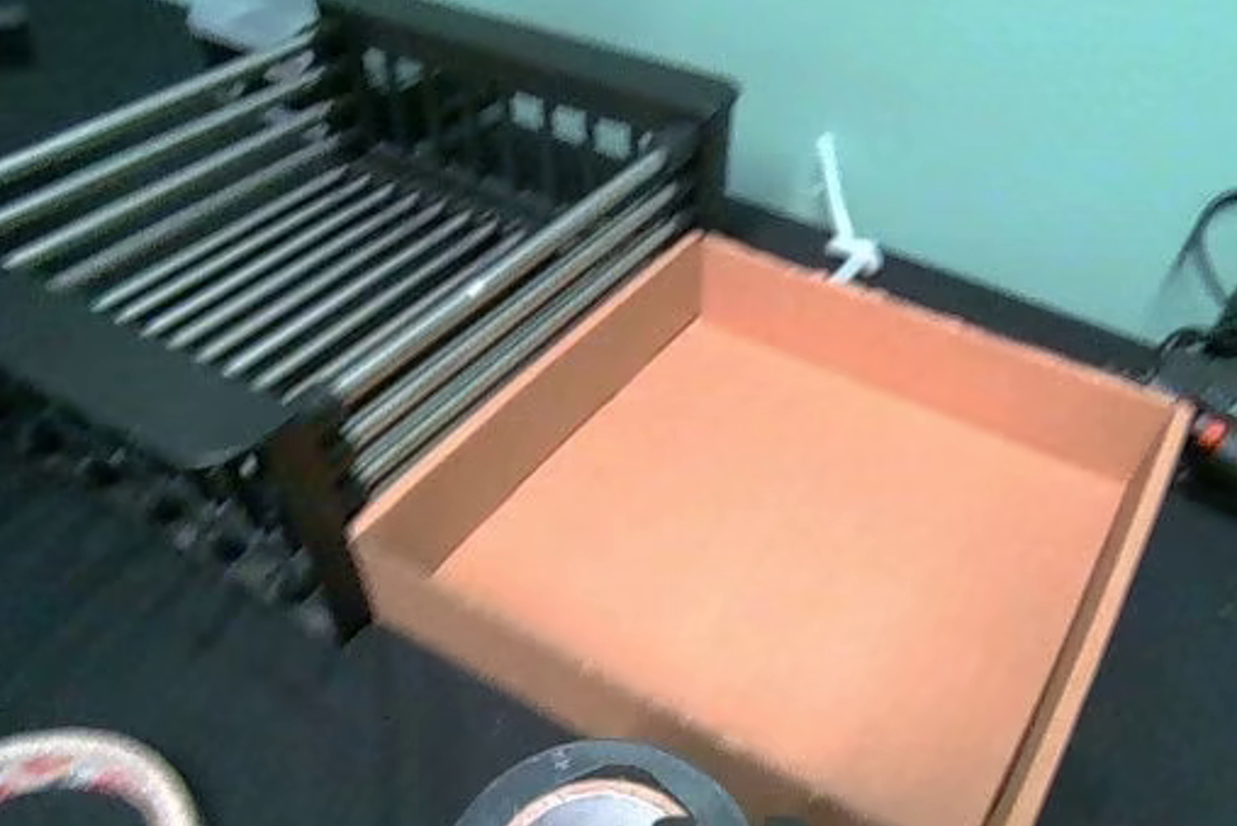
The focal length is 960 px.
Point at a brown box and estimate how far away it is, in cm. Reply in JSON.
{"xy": [797, 529], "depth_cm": 33.2}
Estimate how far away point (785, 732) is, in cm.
27.8
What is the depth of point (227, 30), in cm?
51.0
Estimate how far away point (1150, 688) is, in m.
0.293
